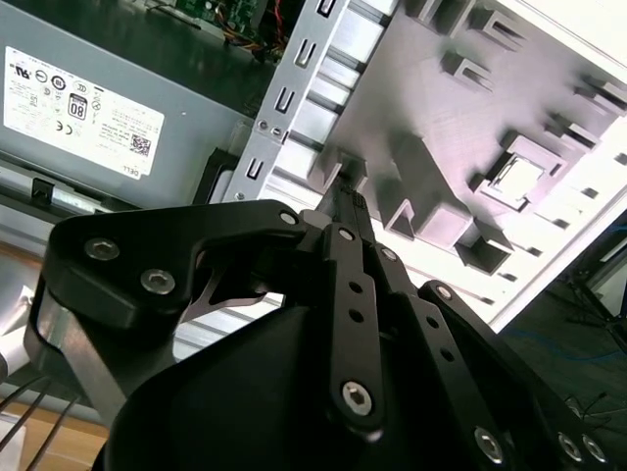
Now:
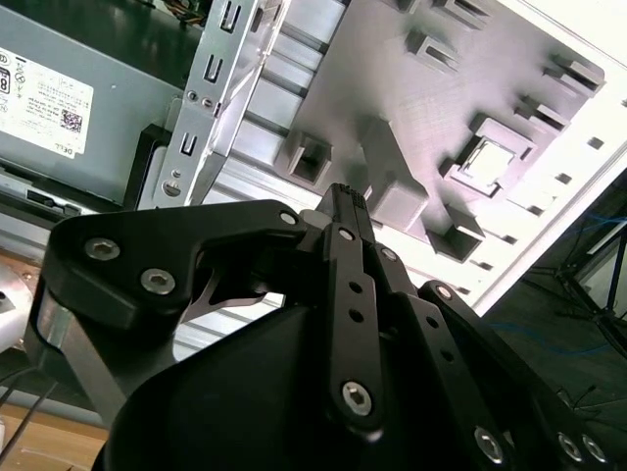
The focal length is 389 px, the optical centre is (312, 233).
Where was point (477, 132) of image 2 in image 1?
[508, 149]
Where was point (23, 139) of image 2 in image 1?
[93, 162]
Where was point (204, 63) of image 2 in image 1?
[276, 95]
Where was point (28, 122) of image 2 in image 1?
[100, 145]
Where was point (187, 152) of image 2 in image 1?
[252, 176]
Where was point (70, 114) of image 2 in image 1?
[139, 138]
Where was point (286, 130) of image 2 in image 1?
[320, 144]
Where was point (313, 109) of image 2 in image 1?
[349, 125]
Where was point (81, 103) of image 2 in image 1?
[151, 129]
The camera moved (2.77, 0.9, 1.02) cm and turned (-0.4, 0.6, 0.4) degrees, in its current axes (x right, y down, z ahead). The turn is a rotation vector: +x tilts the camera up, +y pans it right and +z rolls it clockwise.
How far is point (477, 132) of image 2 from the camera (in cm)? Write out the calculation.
In image 1: (508, 149)
Lens distortion: small
Corrected for the turn = (508, 149) rotated by (0.4, -0.6, -0.4) degrees = (503, 145)
Disparity in x = 503 - 477 = 26 px
Pixels from centre = 503 - 312 = 191 px
Depth = (focal length * move right - pixels from centre * move ahead) / disparity = (389 * 2.77 - 191 * 1.02) / 26 = (1077.53 - 194.82) / 26 = 882.71 / 26 = 34.0 cm
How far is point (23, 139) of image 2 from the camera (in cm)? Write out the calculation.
In image 1: (93, 162)
Lens distortion: small
Corrected for the turn = (93, 162) rotated by (0.4, -0.6, -0.4) degrees = (87, 160)
Disparity in x = 87 - 23 = 64 px
Pixels from centre = 87 - 312 = -225 px
Depth = (focal length * move right - pixels from centre * move ahead) / disparity = (389 * 2.77 - (-225) * 1.02) / 64 = (1077.53 - (-229.5)) / 64 = 1307.03 / 64 = 20.4 cm
